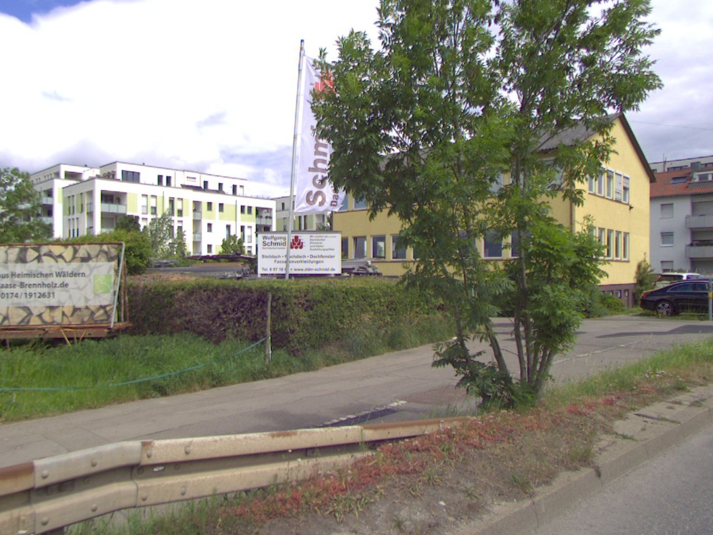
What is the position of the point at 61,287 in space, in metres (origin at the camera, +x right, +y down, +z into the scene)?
(-7.69, 0.51, 13.97)

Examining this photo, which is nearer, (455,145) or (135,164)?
(455,145)

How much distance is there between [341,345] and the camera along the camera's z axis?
556 inches

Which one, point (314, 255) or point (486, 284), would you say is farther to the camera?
point (314, 255)

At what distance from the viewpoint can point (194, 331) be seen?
14.5 metres

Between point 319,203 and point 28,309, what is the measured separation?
8124 millimetres

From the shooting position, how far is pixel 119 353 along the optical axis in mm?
11958

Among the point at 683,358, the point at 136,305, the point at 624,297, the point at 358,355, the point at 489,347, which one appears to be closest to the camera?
the point at 489,347

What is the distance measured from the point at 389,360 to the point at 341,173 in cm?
892

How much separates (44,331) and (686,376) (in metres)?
12.8

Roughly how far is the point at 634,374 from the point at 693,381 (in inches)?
27.8

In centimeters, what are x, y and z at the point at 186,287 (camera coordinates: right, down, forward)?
(-453, 51, 1475)

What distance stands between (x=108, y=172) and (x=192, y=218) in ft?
39.1

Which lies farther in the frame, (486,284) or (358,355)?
(358,355)

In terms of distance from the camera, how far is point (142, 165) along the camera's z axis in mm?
70941

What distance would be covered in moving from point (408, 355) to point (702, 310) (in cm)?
1561

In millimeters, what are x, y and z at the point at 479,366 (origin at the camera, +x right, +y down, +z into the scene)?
(2604, 2060, 12745)

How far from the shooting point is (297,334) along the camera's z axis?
1306 cm

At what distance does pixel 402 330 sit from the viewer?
52.0ft

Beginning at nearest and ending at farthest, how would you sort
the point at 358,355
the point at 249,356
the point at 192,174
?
the point at 249,356, the point at 358,355, the point at 192,174

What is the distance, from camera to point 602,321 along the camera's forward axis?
23.0 meters

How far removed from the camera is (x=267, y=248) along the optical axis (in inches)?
696

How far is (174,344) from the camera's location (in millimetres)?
12789
